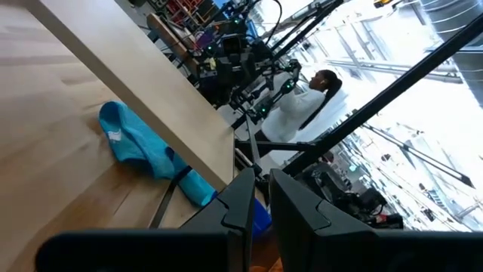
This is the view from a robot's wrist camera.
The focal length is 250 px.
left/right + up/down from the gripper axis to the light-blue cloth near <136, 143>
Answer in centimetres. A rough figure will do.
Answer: left by 18 centimetres, then down by 8 centimetres
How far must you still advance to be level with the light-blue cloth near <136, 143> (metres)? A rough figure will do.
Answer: 0.25 metres
